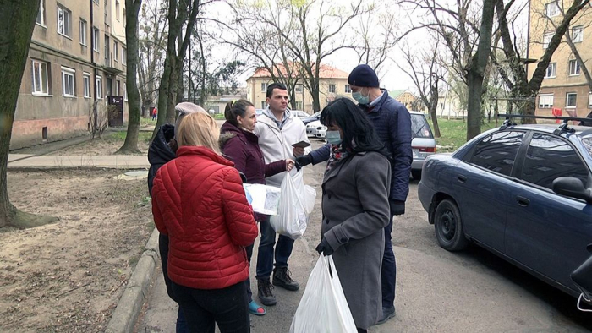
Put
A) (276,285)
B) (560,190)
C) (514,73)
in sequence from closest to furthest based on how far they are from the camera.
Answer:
(560,190)
(276,285)
(514,73)

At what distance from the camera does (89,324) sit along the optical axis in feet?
11.1

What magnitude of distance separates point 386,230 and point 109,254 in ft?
10.6

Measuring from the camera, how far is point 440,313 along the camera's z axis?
3.88m

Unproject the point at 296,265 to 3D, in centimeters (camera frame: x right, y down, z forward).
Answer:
(0, 113, 500)

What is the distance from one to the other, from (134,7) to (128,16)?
15.5 inches

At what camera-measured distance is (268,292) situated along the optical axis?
3.99 meters

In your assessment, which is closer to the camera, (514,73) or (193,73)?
(514,73)

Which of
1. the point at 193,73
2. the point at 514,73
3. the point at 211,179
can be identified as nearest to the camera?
the point at 211,179

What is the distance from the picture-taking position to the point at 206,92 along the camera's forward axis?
3544 centimetres

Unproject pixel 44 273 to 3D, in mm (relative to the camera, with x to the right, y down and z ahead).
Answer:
(-2465, 1048, 4297)

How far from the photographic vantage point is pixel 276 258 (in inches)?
167

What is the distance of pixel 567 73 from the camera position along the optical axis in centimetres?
3819

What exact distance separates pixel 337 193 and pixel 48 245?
4050mm

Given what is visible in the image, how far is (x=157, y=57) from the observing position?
45.8 m

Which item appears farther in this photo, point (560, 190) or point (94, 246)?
point (94, 246)

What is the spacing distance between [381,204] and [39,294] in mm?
3200

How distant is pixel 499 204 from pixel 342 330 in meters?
2.75

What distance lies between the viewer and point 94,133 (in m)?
19.2

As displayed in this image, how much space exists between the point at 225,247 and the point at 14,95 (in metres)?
4.64

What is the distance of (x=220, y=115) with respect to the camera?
72000 mm

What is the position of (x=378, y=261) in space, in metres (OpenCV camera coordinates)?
(0.50, 0.57, 2.64)
